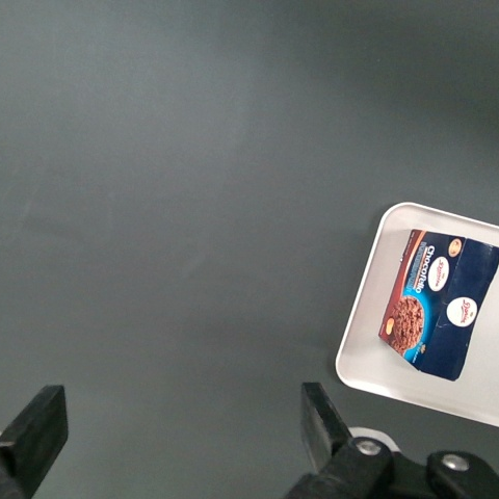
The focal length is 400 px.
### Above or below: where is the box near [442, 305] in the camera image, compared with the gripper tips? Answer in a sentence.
In the camera image, the box near [442, 305] is above the gripper tips.

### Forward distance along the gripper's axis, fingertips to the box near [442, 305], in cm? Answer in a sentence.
Counting only the direction the gripper points, the box near [442, 305] is ahead of the jaw tips by 25.9 cm.

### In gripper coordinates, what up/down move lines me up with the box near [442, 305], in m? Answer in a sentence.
The up/down move of the end effector in its own frame that lines it up with the box near [442, 305] is 0.045 m down.

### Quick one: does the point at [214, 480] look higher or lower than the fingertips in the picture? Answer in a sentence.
In the picture, the point at [214, 480] appears lower than the fingertips.

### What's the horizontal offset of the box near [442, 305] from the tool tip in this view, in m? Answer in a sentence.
Taken left-right from the claw, the box near [442, 305] is located 0.262 m to the right.

